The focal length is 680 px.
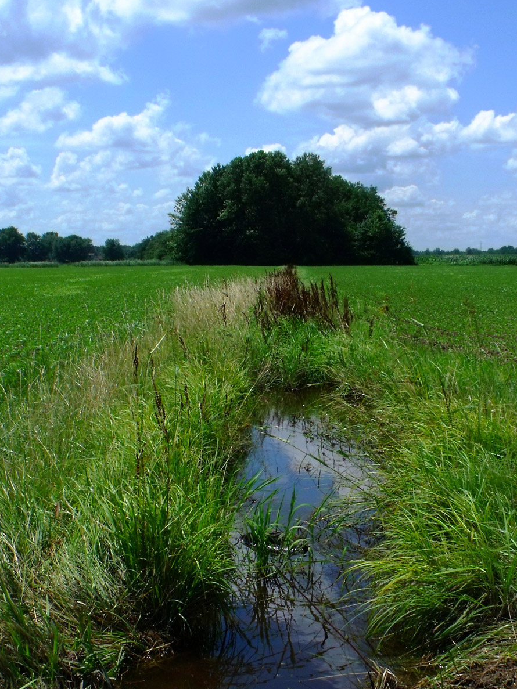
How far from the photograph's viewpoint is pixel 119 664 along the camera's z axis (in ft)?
11.5

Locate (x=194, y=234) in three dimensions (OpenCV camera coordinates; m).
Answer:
(-6.19, -10.78, 66.95)

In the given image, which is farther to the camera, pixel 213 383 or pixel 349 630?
pixel 213 383

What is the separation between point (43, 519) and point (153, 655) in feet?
3.43

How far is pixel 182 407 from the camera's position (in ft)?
20.4

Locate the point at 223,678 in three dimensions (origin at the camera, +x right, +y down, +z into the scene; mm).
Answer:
(-172, 1673, 3450)

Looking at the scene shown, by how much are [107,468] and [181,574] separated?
3.55ft

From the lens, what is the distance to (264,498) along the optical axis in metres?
5.57

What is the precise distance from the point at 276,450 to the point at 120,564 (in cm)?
368

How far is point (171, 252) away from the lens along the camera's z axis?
69.9 meters

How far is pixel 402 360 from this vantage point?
328 inches

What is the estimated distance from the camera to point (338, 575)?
4.45 m

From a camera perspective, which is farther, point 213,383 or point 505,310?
point 505,310

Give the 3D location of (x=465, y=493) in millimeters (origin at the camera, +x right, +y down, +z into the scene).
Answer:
(1271, 911, 4111)

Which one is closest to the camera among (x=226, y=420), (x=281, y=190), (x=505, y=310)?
(x=226, y=420)

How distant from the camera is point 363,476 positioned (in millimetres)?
6138

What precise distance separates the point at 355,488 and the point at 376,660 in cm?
212

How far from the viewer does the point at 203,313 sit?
11.4m

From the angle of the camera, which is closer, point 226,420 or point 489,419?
point 489,419

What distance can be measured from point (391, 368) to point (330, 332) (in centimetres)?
346

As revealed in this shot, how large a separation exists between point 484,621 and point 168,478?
2.18 metres

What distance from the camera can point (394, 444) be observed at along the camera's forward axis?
6.30m

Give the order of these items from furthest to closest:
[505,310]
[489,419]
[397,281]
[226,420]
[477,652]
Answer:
[397,281]
[505,310]
[226,420]
[489,419]
[477,652]
